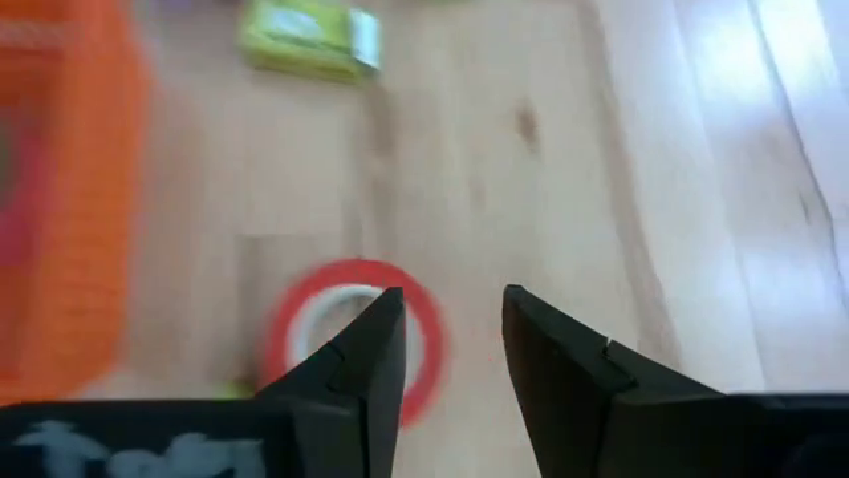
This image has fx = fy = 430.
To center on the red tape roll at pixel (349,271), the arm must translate left.
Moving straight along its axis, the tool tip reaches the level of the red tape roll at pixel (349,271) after 6 centimetres.
